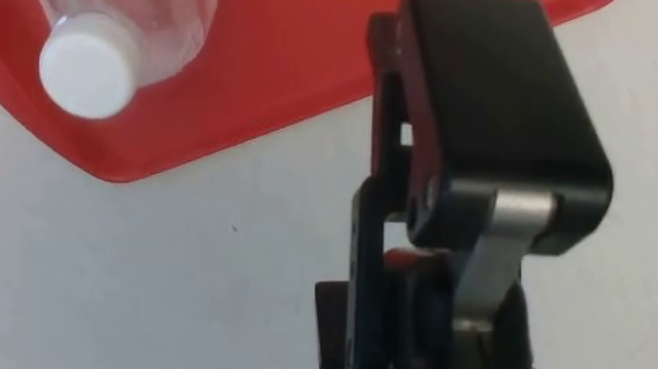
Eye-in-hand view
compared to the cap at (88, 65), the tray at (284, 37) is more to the right in this shot.
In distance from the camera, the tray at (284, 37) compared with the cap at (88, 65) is farther.
